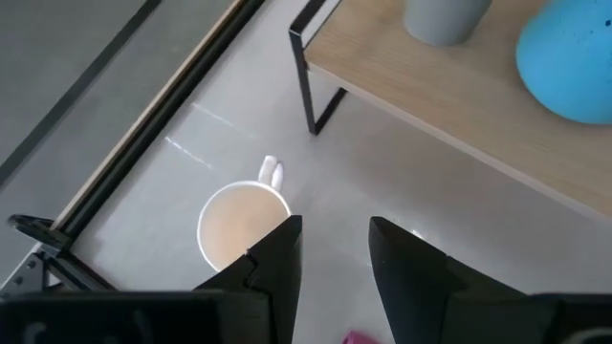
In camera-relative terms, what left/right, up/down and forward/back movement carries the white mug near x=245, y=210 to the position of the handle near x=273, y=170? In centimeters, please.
right by 2.5 cm, up by 3.8 cm, forward by 1.2 cm

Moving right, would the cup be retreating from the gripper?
yes

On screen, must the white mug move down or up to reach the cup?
up

